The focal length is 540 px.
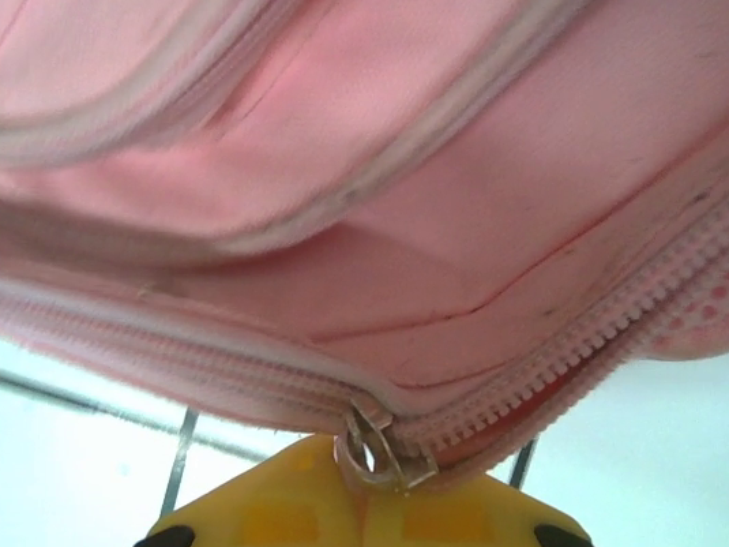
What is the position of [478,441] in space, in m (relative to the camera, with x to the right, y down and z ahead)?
(0.017, 0.025, 0.081)

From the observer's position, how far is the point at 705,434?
158mm

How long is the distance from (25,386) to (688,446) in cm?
20.2

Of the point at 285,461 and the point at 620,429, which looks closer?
the point at 285,461

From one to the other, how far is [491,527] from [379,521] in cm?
1.3

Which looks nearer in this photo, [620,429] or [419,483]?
[419,483]

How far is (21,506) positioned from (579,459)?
0.176 m

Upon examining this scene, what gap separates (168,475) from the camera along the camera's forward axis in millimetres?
166

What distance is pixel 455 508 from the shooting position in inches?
2.77

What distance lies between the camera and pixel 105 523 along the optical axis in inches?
6.62

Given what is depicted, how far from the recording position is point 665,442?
15.8cm

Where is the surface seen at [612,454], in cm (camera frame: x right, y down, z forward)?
(7.3, 5.3, 15.9)

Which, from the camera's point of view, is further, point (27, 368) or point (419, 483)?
point (27, 368)

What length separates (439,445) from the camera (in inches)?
3.16

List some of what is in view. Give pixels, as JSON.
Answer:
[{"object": "zipper", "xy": [459, 415]}]

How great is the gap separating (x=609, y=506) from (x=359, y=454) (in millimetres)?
115

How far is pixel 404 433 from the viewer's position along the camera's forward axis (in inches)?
3.20

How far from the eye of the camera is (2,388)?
166 millimetres
